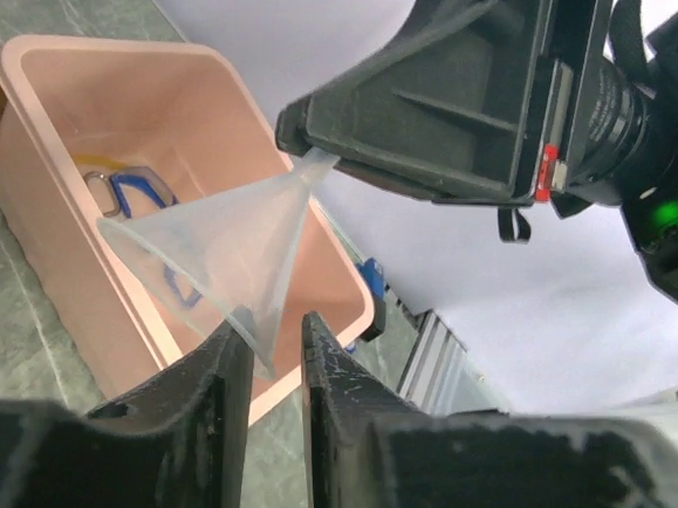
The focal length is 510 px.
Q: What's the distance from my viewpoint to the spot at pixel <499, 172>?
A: About 18.0 centimetres from the camera.
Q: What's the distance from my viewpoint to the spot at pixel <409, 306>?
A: About 82.3 centimetres from the camera.
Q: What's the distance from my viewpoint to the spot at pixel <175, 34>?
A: About 66.3 centimetres from the camera.
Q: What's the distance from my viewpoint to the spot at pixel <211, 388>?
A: About 8.6 centimetres from the camera.
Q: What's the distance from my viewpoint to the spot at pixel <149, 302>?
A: About 29.1 centimetres from the camera.
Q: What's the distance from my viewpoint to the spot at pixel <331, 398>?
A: About 8.3 centimetres from the camera.
